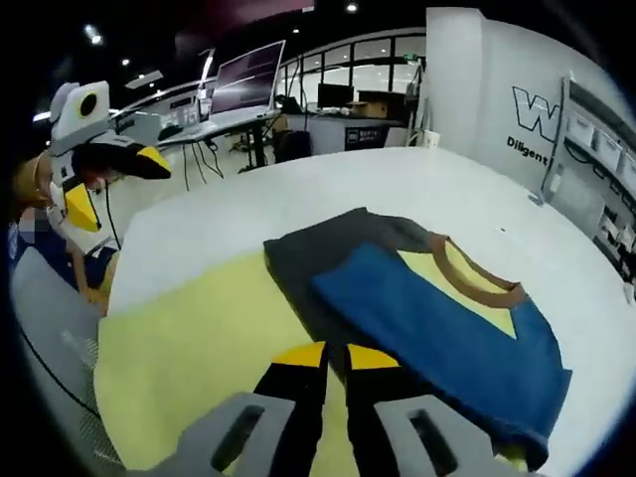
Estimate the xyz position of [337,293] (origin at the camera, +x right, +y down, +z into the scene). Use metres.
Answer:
(0.006, 0.038, 0.172)

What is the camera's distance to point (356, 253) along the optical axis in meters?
0.209

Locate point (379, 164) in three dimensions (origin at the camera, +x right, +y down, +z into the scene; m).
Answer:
(0.119, -0.203, 0.468)

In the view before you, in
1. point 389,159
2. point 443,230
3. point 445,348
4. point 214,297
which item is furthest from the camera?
point 389,159

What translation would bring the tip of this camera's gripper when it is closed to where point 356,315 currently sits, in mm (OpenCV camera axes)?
(9, -3, 29)

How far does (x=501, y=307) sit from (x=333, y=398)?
187mm

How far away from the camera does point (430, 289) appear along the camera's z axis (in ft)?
0.578

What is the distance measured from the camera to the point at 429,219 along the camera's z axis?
286 millimetres

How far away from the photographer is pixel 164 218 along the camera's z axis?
0.275 m

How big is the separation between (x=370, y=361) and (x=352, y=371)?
0.012 metres

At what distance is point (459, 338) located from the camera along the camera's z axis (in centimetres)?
13.6

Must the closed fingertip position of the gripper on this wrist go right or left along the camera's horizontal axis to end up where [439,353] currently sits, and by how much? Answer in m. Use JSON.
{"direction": "right", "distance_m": 0.072}

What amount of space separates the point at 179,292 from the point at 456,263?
300 mm

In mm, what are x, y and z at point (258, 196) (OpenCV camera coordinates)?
(-116, -85, 322)

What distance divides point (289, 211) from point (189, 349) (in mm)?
216

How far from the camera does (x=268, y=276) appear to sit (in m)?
0.190

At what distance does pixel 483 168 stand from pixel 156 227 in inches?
39.77

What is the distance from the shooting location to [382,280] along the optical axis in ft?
0.601

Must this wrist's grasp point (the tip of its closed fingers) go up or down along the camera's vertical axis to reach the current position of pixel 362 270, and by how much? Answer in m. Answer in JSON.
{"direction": "up", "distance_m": 0.035}

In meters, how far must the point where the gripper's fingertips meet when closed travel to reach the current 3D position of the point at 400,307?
0.059

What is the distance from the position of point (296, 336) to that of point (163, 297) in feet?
0.487

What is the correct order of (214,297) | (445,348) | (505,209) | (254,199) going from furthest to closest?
(505,209) → (254,199) → (214,297) → (445,348)

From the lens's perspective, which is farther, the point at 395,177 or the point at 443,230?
the point at 395,177

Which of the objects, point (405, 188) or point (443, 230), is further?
point (405, 188)

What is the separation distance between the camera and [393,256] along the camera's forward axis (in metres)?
0.210

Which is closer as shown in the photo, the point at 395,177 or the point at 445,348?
the point at 445,348

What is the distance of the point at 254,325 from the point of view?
0.150 meters
